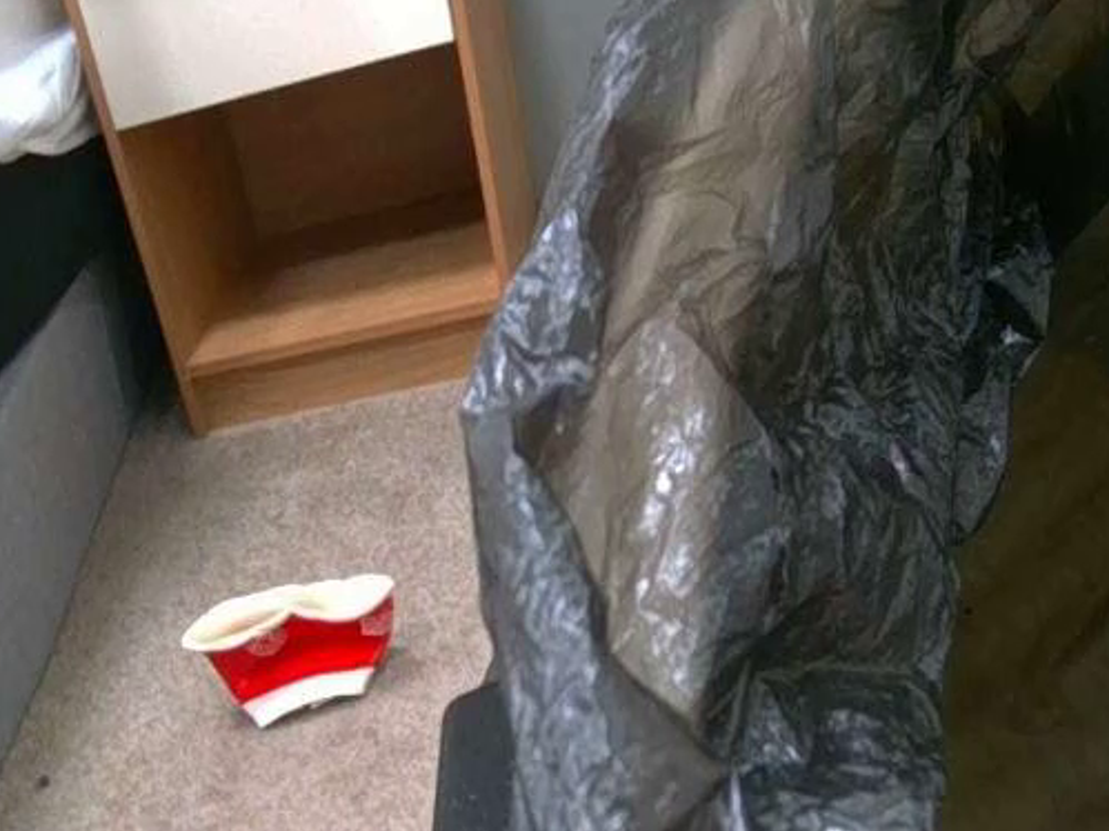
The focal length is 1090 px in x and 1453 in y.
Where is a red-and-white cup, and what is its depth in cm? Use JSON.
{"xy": [290, 649], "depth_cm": 77.2}
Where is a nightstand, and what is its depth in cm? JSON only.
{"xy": [283, 1], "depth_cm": 96.3}
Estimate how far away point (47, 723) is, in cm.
86.9
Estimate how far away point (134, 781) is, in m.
0.795
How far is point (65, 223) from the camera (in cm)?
104.8
